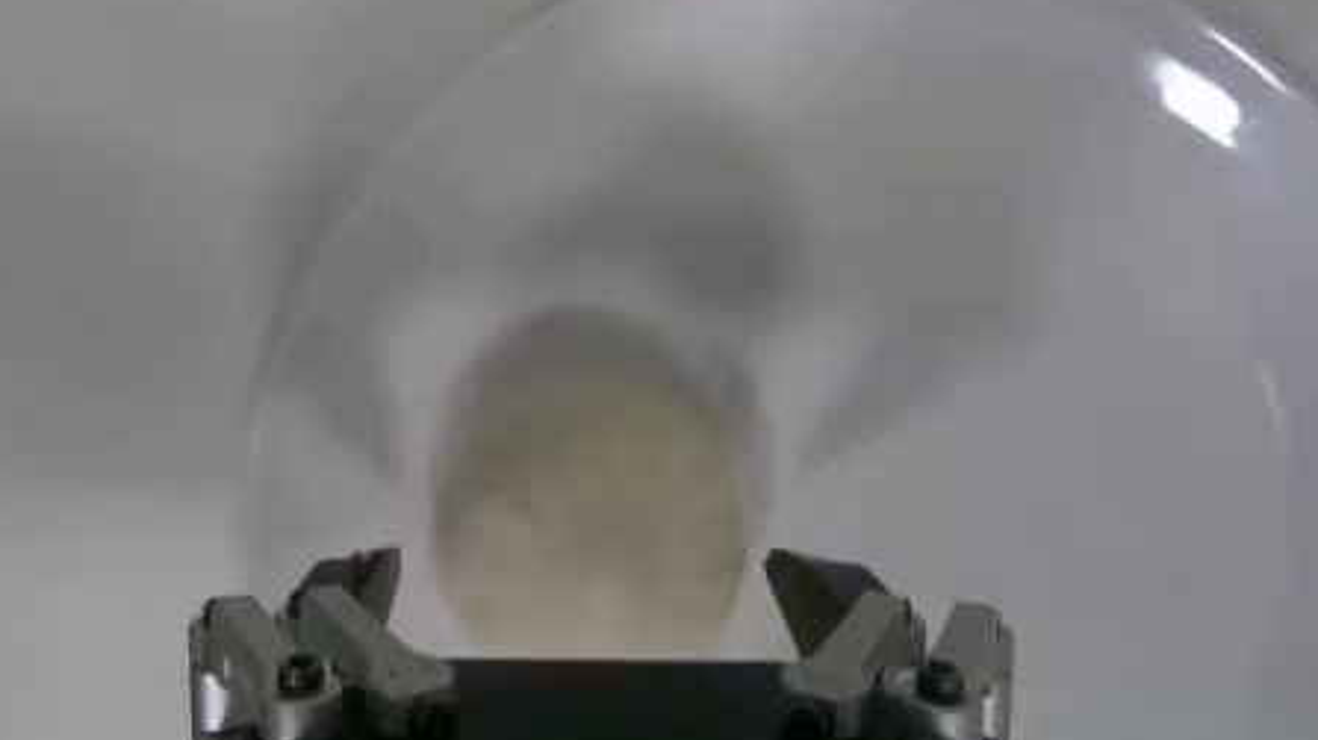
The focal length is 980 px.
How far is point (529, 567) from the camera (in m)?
0.267
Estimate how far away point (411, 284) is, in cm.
24.5
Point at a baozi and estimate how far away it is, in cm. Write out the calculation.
Position in the image: (591, 487)
Edges: (437, 512), (741, 512)
Apparent size = 741 - 437 = 304 px
Real size: about 8.1 cm
Depth = focal length * real size / apparent size = 980 * 8.1 / 304 = 26.1 cm
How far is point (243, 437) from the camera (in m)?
0.261
